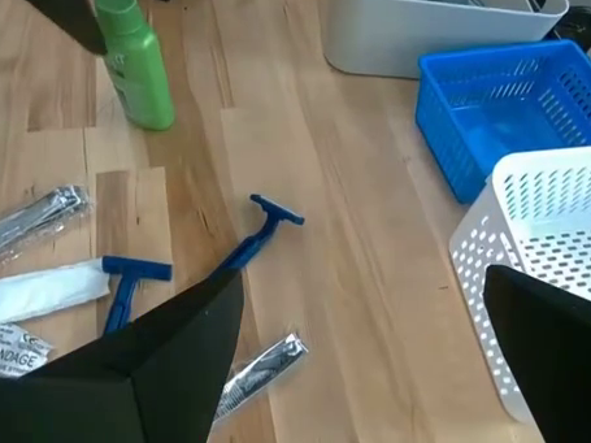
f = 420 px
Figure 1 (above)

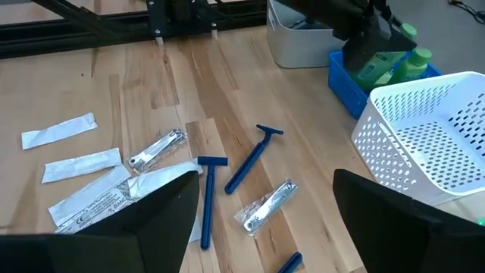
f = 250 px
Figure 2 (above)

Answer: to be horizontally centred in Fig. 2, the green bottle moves left.
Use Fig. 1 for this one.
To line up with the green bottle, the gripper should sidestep left.
